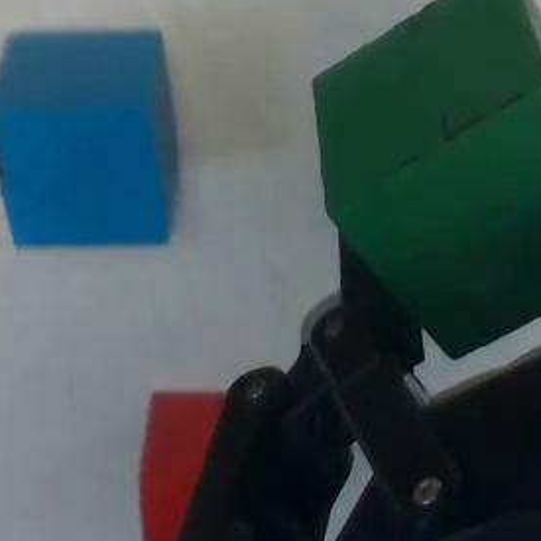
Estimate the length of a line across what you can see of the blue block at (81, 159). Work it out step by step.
Actual span ≈ 6.7 cm
Endpoints: (77, 34), (84, 244)
Span in pixels = √((84 − 77)² + (244 − 34)²) = 210 px
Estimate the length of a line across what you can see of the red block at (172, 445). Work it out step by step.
Actual span ≈ 6.0 cm
Endpoints: (143, 537), (190, 393)
Span in pixels = √((190 − 143)² + (537 − 393)²) = 151 px
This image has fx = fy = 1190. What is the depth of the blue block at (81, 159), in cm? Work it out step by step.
Depth = focal length × actual span ÷ span in pixels = 1190 × 6.7 ÷ 210 = 38.0 cm
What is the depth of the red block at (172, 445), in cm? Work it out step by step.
Depth = focal length × actual span ÷ span in pixels = 1190 × 6.0 ÷ 151 = 47.3 cm
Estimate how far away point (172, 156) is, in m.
0.394
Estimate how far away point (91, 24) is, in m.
0.383
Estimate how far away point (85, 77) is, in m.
0.360
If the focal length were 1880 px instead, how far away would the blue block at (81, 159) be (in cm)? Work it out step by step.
Depth = focal length × actual span ÷ span in pixels = 1880 × 6.7 ÷ 210 = 60.0 cm
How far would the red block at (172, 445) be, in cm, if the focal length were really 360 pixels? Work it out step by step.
Depth = focal length × actual span ÷ span in pixels = 360 × 6.0 ÷ 151 = 14.3 cm
